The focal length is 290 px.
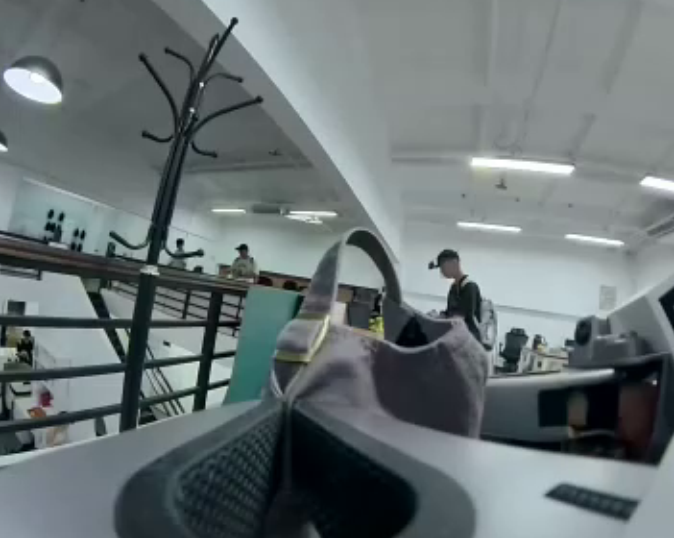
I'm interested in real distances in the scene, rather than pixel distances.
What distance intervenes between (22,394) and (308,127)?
20.683ft

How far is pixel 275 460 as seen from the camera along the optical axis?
0.096m

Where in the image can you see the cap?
(446, 256)

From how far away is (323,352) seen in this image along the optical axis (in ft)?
0.391

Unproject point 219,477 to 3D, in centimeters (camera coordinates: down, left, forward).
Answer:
(6.1, 3.1, 6.9)

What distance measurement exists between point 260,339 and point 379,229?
3.310 meters

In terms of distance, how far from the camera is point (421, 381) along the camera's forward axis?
5.25 inches

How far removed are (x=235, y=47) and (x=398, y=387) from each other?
1.668 m

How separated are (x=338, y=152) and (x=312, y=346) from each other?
2.680 metres

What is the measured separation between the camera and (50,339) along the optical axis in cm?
324.7

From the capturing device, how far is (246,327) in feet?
4.626

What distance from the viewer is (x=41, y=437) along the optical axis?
2290 mm

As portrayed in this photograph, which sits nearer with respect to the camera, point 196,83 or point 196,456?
point 196,456

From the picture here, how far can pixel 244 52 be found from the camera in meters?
1.233

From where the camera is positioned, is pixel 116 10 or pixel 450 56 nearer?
pixel 116 10

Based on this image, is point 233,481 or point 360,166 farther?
point 360,166

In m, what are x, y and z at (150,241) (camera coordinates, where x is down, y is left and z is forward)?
(-0.073, 0.483, 0.655)

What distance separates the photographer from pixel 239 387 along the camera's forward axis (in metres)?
1.392
